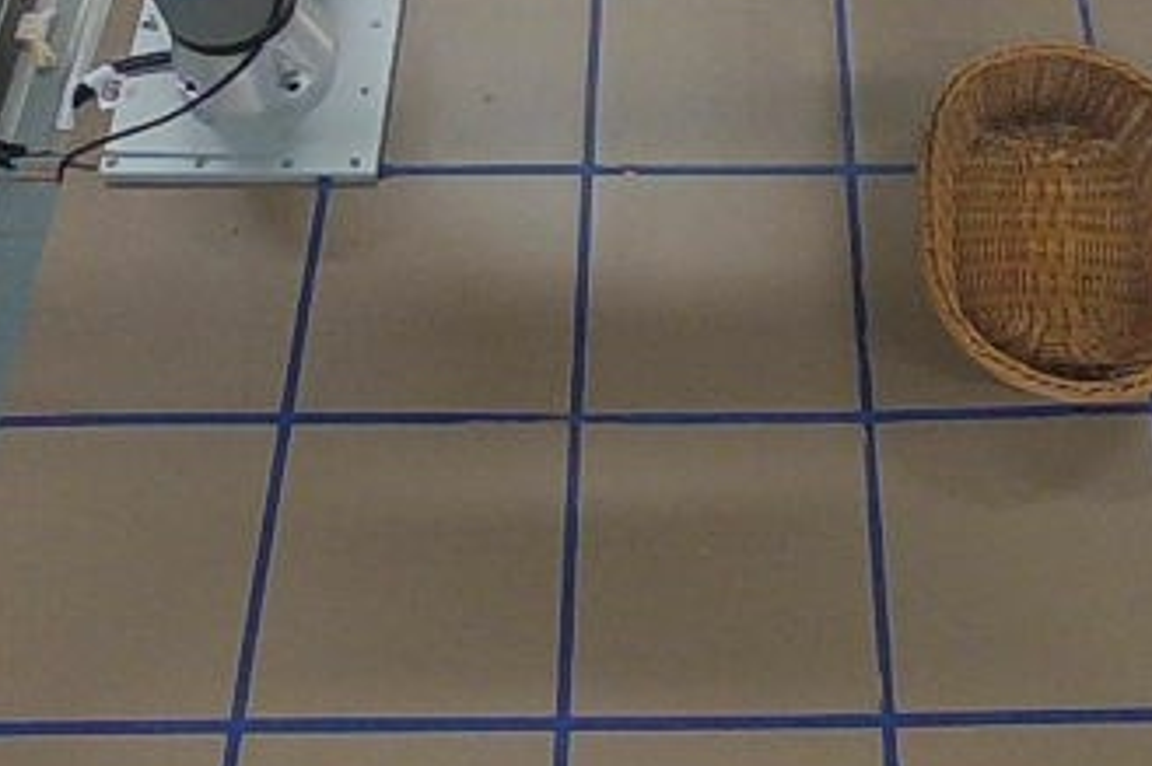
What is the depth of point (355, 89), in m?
1.216
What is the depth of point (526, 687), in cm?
96.0
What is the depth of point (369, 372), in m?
1.086
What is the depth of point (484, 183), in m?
1.178
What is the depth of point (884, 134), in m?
1.200
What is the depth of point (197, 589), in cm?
99.8
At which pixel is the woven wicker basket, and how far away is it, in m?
(1090, 162), 1.162 m
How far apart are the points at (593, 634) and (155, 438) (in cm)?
39.7
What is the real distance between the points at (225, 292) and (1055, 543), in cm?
72.6
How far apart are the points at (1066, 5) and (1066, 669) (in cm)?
63.8
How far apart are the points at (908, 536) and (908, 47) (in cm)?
48.3
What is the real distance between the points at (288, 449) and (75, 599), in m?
0.189
